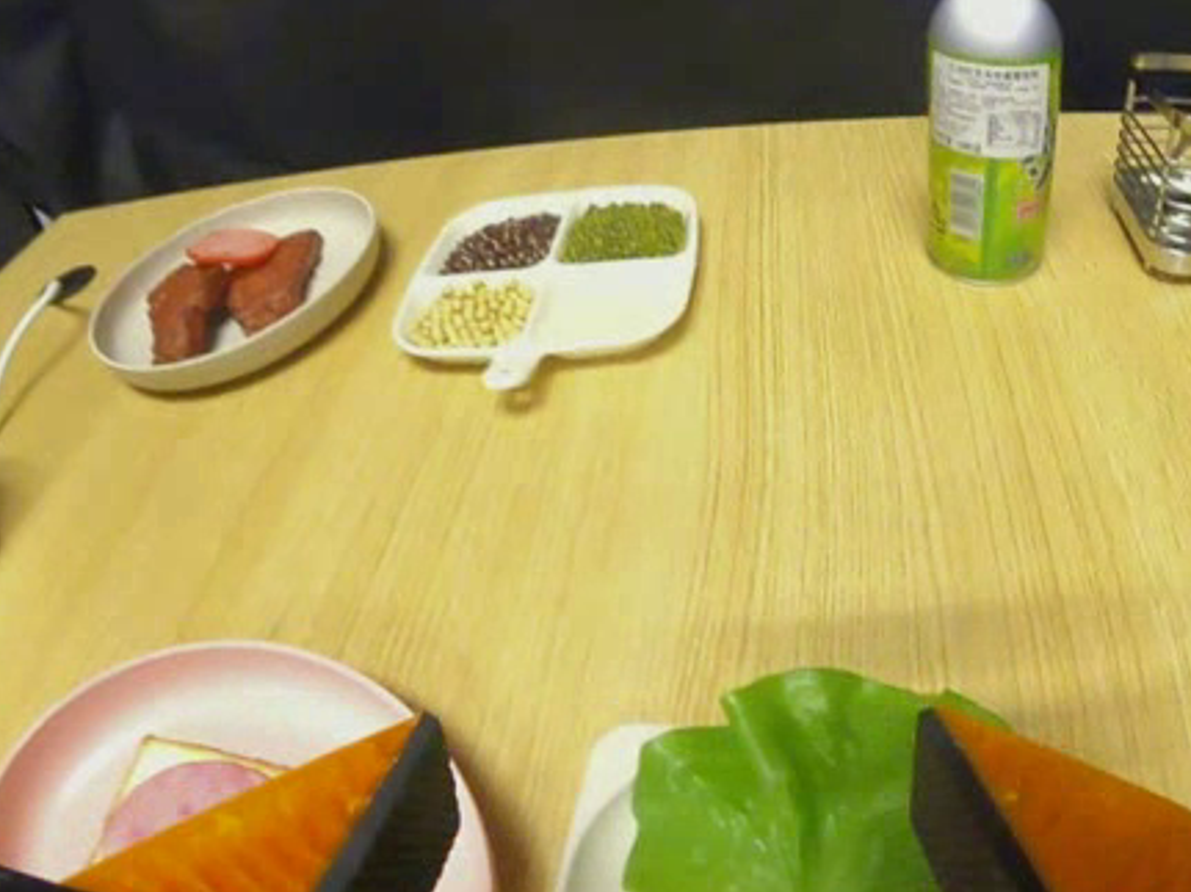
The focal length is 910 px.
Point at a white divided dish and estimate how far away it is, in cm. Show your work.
Pixel: (551, 280)
Opposite edges: (393, 329), (700, 237)
Apparent size = sqrt((700 - 393)**2 + (329 - 237)**2) = 320 px
Real size ~ 17.3 cm
Distance = focal length * real size / apparent size = 910 * 17.3 / 320 = 49.2 cm
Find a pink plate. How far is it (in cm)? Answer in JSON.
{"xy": [222, 716], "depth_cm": 27.0}
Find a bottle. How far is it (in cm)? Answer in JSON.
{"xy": [993, 111], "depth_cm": 36.6}
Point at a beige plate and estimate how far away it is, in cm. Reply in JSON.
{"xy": [236, 288], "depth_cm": 51.5}
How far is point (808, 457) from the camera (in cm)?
36.0
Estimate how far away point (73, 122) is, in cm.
90.2
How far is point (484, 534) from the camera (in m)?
0.35
